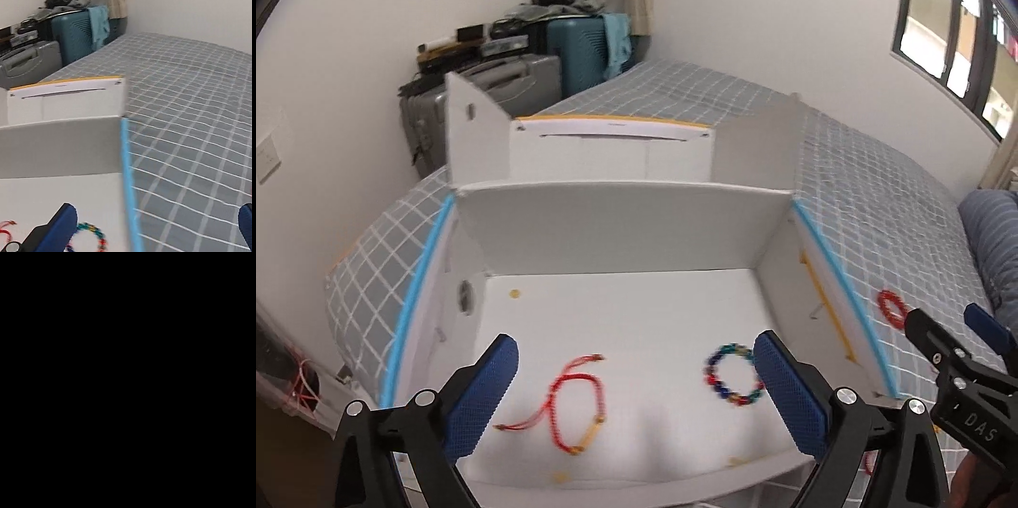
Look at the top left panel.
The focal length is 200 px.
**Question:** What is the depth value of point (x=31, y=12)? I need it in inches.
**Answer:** 36.0 inches.

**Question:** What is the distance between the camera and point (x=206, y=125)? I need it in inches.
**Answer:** 18.8 inches.

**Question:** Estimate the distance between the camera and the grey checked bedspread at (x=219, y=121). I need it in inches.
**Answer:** 19.4 inches.

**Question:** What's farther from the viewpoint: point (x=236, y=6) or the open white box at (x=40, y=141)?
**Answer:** Point (x=236, y=6).

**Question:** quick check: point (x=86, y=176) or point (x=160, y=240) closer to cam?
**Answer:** Point (x=160, y=240).

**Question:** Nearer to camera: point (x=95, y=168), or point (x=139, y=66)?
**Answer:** Point (x=95, y=168).

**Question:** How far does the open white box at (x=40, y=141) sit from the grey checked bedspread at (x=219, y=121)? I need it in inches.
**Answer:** 17.0 inches.

